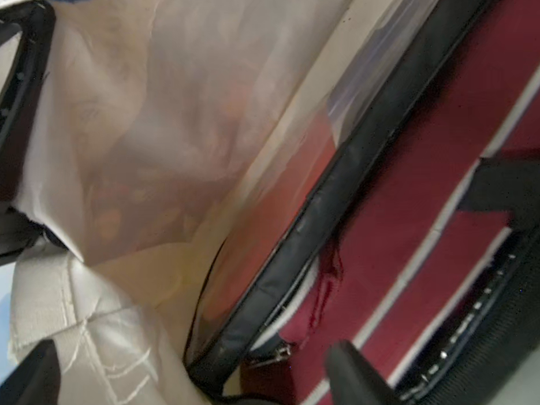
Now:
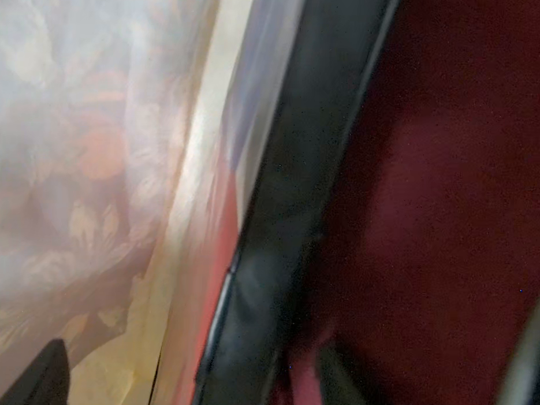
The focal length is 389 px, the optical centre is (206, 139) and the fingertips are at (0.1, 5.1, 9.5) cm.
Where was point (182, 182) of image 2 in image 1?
[266, 147]
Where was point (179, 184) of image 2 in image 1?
[264, 147]
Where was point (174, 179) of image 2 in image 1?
[263, 142]
